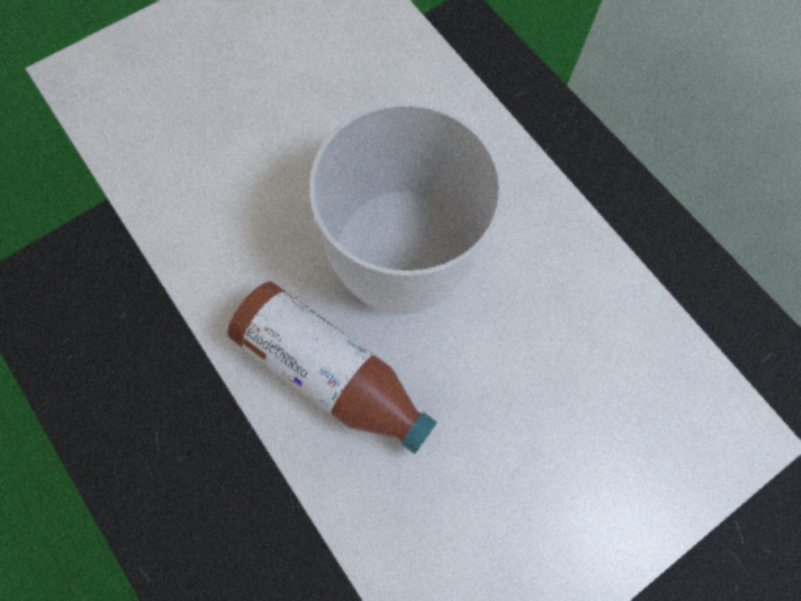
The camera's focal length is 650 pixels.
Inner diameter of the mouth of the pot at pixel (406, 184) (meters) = 0.131
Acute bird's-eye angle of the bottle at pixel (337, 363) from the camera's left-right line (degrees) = 36
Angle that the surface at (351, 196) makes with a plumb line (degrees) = 9
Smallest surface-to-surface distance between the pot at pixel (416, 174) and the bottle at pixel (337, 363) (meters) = 0.031
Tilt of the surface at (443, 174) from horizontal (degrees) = 84
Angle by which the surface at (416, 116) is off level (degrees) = 89
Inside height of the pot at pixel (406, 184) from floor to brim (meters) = 0.115
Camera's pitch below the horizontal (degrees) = 71
